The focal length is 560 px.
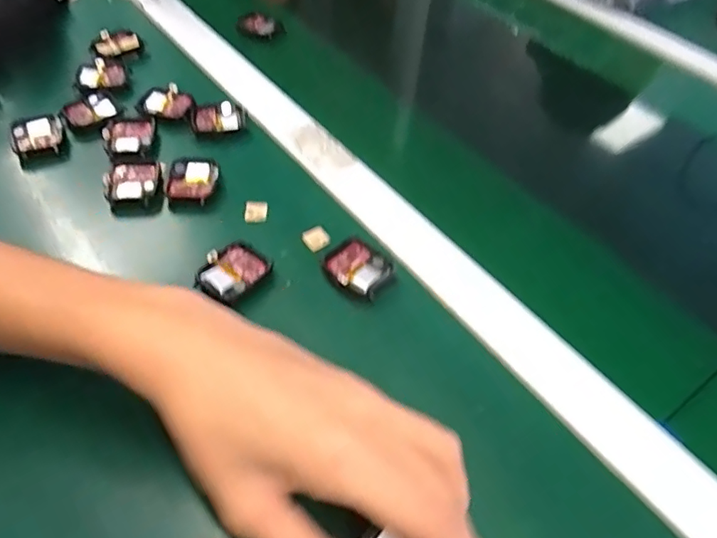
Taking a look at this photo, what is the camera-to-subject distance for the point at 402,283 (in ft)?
1.219

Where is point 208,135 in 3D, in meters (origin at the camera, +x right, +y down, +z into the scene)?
(-0.123, -0.110, 0.462)

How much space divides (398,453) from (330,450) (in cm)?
2.9

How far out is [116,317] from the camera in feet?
0.837

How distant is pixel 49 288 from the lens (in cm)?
26.2

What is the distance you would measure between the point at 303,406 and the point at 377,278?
0.154 metres

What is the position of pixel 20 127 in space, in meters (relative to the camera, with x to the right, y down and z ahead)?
(-0.268, -0.112, 0.445)

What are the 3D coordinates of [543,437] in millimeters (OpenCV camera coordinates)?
(104, 95, 315)

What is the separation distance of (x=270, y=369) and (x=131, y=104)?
33.2cm

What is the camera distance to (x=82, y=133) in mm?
459

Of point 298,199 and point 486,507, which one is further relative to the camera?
point 298,199

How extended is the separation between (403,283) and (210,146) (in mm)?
206

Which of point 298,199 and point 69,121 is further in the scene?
point 69,121

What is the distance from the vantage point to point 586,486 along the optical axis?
297 millimetres

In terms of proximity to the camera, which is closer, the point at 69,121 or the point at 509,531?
the point at 509,531

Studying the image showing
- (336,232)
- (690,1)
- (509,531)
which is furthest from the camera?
(690,1)

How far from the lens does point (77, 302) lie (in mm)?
258

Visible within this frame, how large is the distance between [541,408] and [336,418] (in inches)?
6.00

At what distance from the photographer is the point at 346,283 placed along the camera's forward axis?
36.6 centimetres

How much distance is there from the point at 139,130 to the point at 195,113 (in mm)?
49

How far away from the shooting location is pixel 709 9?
0.707 metres

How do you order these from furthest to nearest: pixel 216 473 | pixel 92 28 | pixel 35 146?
pixel 92 28
pixel 35 146
pixel 216 473

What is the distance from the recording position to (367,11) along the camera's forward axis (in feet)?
5.535
